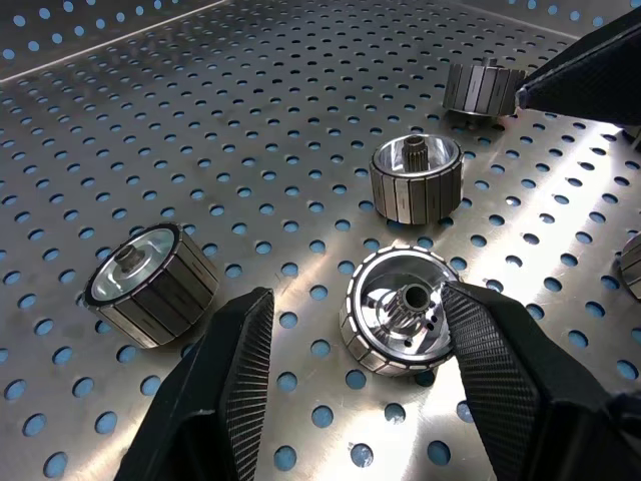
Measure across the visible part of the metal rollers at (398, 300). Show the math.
Actual size: about 4.4 cm
Opposite edges: (392, 374), (403, 244)
Size in the image = sqrt((403 - 392)^2 + (374 - 244)^2) = 130 px
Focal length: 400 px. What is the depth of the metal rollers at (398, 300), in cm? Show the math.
Depth = focal length * actual size / size in the image = 400 * 4.4 / 130 = 13.5 cm
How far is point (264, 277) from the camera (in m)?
0.166
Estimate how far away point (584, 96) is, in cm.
10.5
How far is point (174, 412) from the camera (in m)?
0.062
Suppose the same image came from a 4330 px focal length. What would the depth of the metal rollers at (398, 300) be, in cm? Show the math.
Depth = focal length * actual size / size in the image = 4330 * 4.4 / 130 = 146.6 cm
